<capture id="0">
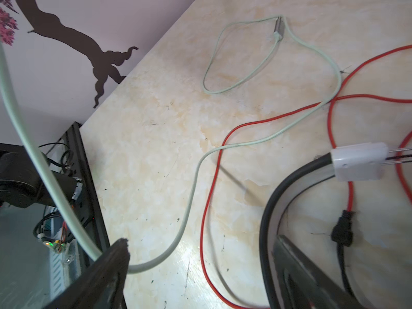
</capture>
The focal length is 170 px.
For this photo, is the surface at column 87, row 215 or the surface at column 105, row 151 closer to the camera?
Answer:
the surface at column 87, row 215
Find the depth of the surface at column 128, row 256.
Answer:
0.096m
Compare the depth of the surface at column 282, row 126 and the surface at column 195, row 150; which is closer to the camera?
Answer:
the surface at column 282, row 126
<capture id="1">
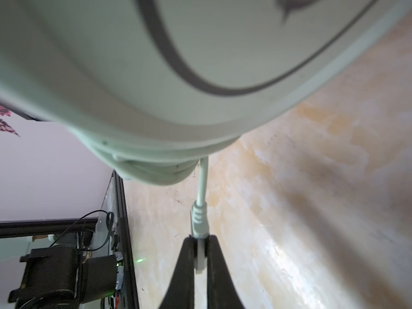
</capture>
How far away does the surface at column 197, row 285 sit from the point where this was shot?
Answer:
0.184m
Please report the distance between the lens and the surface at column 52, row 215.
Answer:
0.572m
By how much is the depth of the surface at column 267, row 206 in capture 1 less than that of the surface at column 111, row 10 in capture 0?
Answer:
0.369m
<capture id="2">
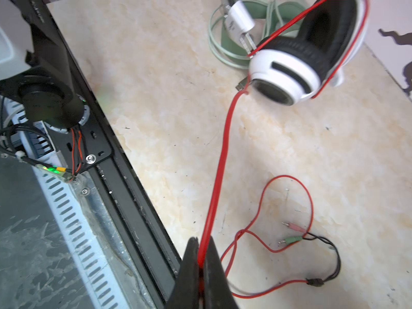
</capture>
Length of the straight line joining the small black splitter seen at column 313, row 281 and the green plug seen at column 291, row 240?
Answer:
0.070m
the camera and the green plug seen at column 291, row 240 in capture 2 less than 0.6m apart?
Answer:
yes
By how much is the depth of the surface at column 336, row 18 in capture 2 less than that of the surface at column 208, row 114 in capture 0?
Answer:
0.098m
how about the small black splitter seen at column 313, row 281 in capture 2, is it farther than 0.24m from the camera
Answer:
yes
